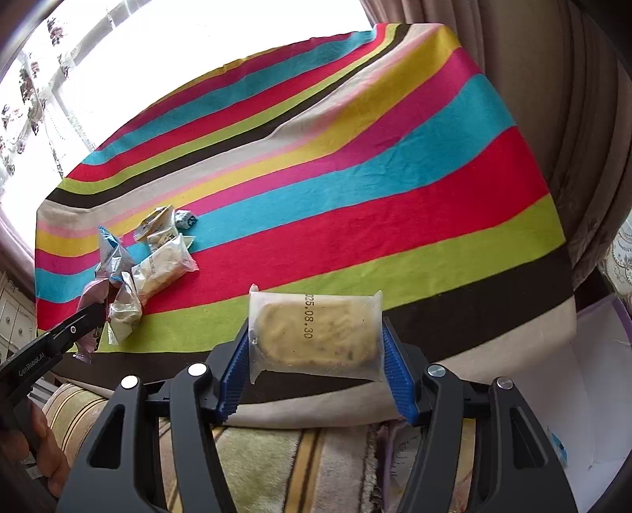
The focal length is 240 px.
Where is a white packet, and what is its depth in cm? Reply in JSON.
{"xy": [308, 334], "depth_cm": 10.5}
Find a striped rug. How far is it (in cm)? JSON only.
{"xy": [356, 163], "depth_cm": 26.0}
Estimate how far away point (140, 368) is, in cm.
16.8
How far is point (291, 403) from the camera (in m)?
0.131
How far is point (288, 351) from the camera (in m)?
0.103
